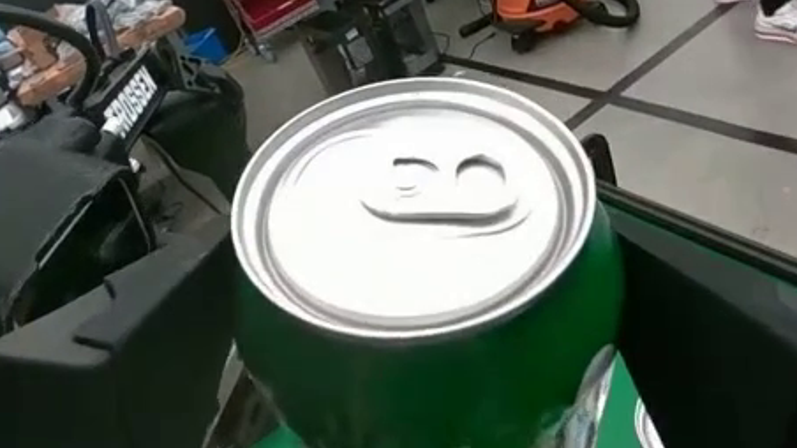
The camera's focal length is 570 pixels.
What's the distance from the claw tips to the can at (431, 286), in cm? 3.1cm
